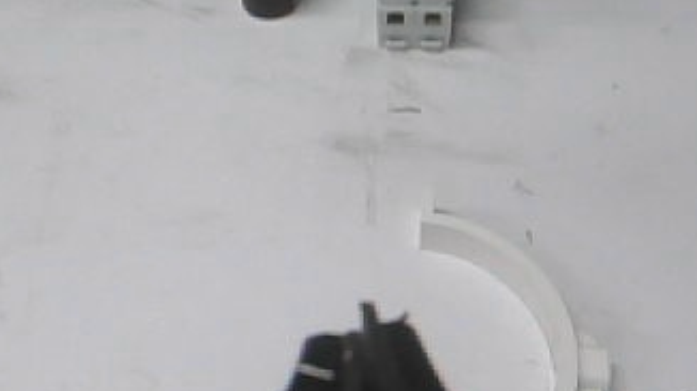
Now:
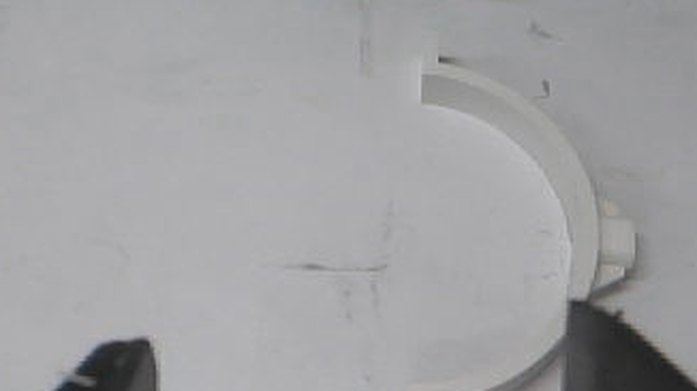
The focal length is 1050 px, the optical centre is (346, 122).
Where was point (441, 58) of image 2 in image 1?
[437, 210]
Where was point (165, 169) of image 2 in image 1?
[192, 307]
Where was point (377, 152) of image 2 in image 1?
[380, 292]
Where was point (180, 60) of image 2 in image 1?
[207, 213]
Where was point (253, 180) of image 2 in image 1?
[270, 316]
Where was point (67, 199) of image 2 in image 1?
[104, 333]
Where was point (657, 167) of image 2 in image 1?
[630, 306]
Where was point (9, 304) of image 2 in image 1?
out of view
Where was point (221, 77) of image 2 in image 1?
[243, 228]
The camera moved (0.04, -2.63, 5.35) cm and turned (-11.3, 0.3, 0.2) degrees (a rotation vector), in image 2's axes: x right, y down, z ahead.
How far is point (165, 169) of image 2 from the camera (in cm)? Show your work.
Same point in image 1: (192, 307)
Lens distortion: small
With the camera's turn undone = (192, 307) rotated by (11.3, -0.3, -0.2) degrees = (189, 99)
Parallax in y = 99 - 169 = -70 px
Pixels from centre = 99 - 122 = -23 px
Depth = (focal length × move down - pixels from centre × move ahead) / parallax = (1050 × (-2.63) - (-23) × 5.35) / (-70) = (-2761.5 - (-123.05)) / (-70) = -2638.45 / (-70) = 37.7 cm
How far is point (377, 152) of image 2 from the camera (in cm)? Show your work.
Same point in image 1: (380, 292)
Lens distortion: small
With the camera's turn undone = (380, 292) rotated by (11.3, -0.3, -0.2) degrees = (374, 83)
Parallax in y = 83 - 152 = -69 px
Pixels from centre = 83 - 122 = -39 px
Depth = (focal length × move down - pixels from centre × move ahead) / parallax = (1050 × (-2.63) - (-39) × 5.35) / (-69) = (-2761.5 - (-208.65)) / (-69) = -2552.85 / (-69) = 37.0 cm
